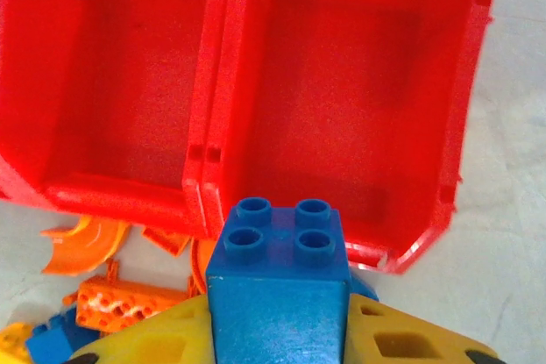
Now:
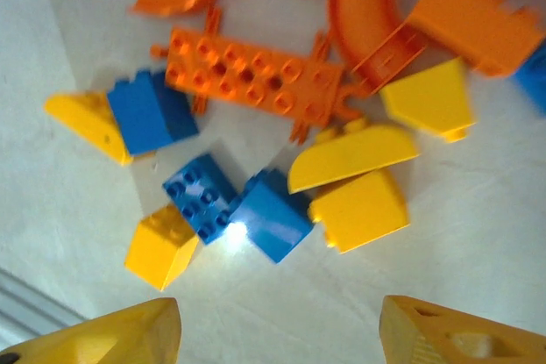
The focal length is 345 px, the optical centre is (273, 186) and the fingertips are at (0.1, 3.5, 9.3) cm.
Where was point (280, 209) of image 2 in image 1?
out of view
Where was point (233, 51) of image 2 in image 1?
[128, 301]
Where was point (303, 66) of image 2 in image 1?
[179, 304]
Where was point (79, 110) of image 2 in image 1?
out of view
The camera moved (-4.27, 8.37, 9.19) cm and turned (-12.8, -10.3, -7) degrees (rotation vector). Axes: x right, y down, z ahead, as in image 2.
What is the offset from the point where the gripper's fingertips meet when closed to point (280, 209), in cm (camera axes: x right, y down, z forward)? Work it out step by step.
Same point in image 1: out of view, so can't triangulate
Depth ≈ 18.2 cm
Right of the camera = (x - centre x) × depth / focal length = (280 - 273) × 18.2 / 345 = 0.4 cm
Down from the camera = (y - centre y) × depth / focal length = (209 - 186) × 18.2 / 345 = 1.2 cm
Offset = (right, down, depth) - fingertips = (0.4, 1.2, 18.2) - (0.1, 3.5, 9.3) = (0.3, -2.3, 8.9) cm
Between the fingers? no
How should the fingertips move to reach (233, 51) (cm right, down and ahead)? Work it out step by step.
Same point in image 1: (128, 301)
Lens distortion: small
With the camera's turn undone = (128, 301) rotated by (12.8, 10.3, 7) degrees = (194, 203)
Shift in y = 203 - 51 = 152 px
Pixels from centre = 203 - 186 = 17 px
Depth = (focal length × move down - pixels from centre × move ahead) / shift = (345 × 8.37 - 17 × 9.19) / 152 = (2887.65 - 156.23) / 152 = 2731.42 / 152 = 18.0 cm
Right of the camera = (x - centre x) × depth / focal length = (233 - 273) × 18.0 / 345 = -2.1 cm
Down from the camera = (y - centre y) × depth / focal length = (51 - 186) × 18.0 / 345 = -7.0 cm
Offset = (right, down, depth) - fingertips = (-2.1, -7.0, 18.0) - (0.1, 3.5, 9.3) = (-2.2, -10.5, 8.7) cm
Between the fingers? no
